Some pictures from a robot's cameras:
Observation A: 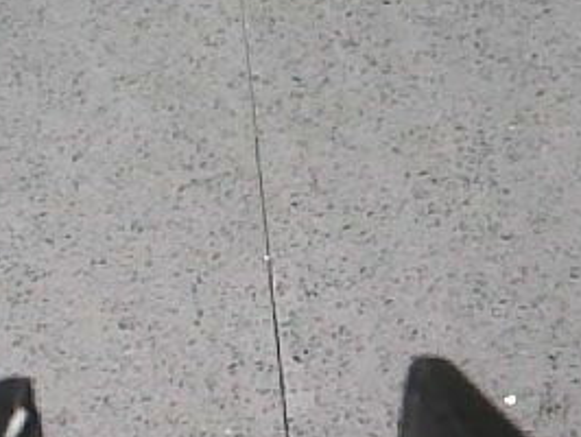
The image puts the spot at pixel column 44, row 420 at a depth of 38.3 centimetres.
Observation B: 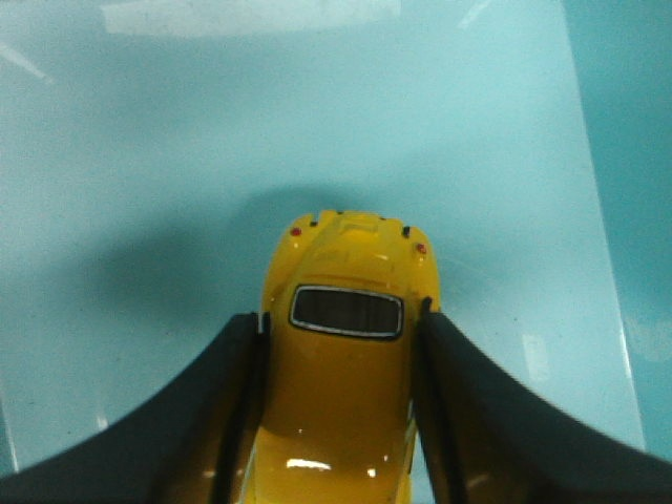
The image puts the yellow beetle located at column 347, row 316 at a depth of 11.2 centimetres.
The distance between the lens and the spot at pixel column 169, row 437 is 7.0 centimetres.
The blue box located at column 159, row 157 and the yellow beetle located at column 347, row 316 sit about 10.7 centimetres from each other.
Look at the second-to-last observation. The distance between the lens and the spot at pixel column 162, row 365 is 38.4 centimetres.
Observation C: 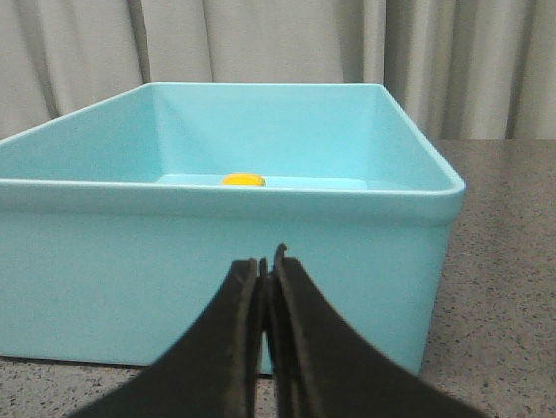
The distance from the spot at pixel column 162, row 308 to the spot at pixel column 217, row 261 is 3.8 centimetres.
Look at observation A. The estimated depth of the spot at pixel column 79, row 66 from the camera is 45.8 centimetres.
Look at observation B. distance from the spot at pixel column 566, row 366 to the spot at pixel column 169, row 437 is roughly 17.2 centimetres
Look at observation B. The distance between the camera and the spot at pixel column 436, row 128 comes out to 19.7 centimetres.
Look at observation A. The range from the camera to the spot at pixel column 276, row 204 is 40.5 centimetres.
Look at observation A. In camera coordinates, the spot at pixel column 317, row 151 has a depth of 41.2 centimetres.
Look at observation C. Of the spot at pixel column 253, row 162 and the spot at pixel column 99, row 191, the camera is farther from the spot at pixel column 253, row 162.
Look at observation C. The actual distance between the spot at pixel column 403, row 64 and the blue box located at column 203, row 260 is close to 55.1 centimetres.
